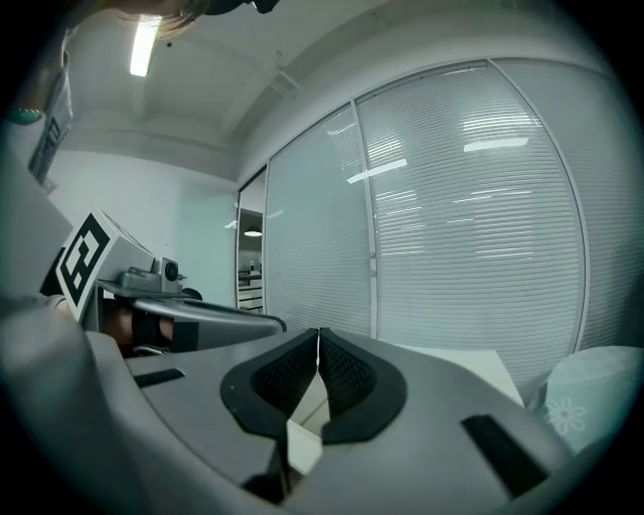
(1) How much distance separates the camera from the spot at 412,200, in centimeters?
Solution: 67.8 cm
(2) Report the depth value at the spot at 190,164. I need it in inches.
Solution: 64.6 in
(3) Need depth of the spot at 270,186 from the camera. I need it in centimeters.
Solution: 150.9 cm
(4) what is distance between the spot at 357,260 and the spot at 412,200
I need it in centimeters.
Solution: 42.9 cm
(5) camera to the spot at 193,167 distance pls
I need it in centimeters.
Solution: 167.8 cm
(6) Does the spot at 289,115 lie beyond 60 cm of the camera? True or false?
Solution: True
